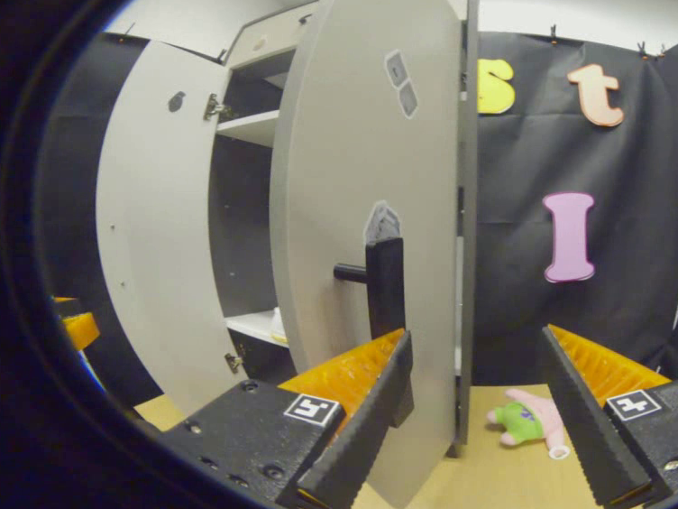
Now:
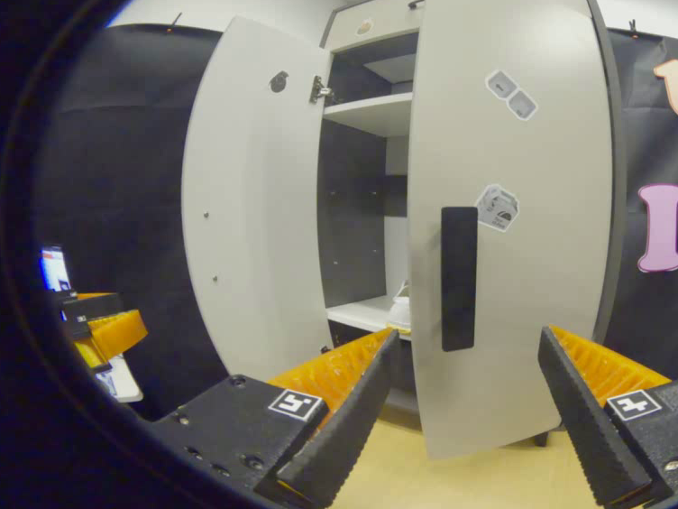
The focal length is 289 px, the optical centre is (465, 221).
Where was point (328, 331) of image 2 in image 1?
[230, 340]
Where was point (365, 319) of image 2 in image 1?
[259, 329]
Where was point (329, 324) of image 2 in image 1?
[229, 333]
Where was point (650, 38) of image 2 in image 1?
[570, 43]
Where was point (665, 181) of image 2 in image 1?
[573, 189]
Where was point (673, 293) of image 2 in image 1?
[587, 302]
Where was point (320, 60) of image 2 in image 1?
[219, 77]
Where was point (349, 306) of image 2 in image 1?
[247, 316]
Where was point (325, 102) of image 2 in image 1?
[219, 118]
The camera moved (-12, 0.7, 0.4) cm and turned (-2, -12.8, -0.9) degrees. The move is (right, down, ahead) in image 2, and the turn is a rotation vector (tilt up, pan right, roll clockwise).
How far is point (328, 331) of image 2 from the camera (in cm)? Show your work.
Same point in image 1: (230, 340)
Lens distortion: too large to triangulate
Estimated depth ≈ 49.1 cm
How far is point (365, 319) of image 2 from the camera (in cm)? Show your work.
Same point in image 1: (259, 329)
Lens distortion: too large to triangulate
Estimated depth ≈ 48.7 cm
